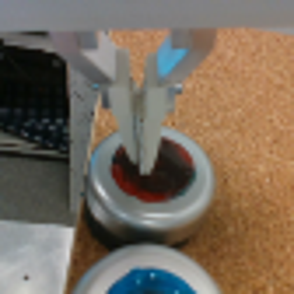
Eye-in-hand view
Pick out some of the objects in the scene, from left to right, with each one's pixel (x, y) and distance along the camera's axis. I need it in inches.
round silver tin: [113, 267]; 5.9 in
round silver tin: [120, 215]; 6.8 in

